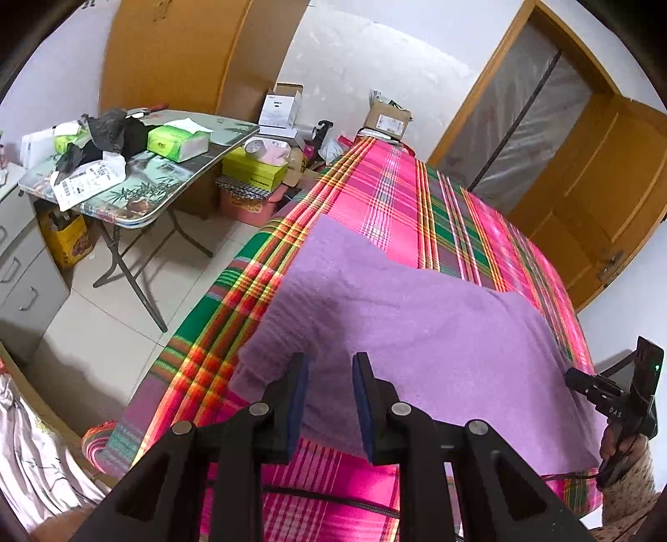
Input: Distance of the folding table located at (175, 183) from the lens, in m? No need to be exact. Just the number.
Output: 0.39
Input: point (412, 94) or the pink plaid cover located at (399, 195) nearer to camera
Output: pink plaid cover located at (399, 195)
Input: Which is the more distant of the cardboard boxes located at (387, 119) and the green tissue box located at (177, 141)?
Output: cardboard boxes
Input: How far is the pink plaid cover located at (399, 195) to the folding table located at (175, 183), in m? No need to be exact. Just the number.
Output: 0.41
